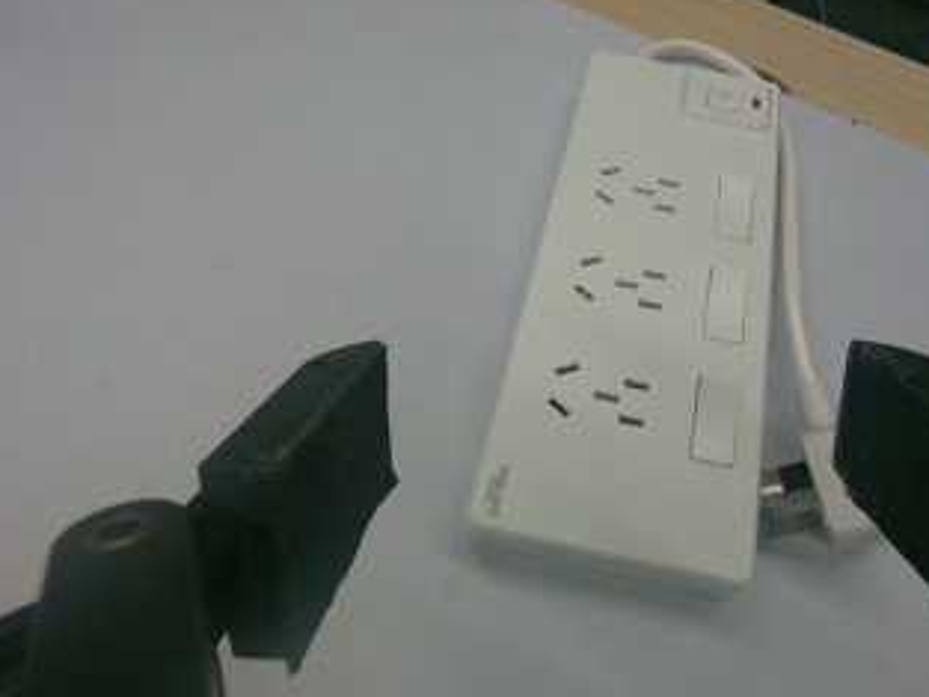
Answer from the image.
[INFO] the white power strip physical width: 83 mm
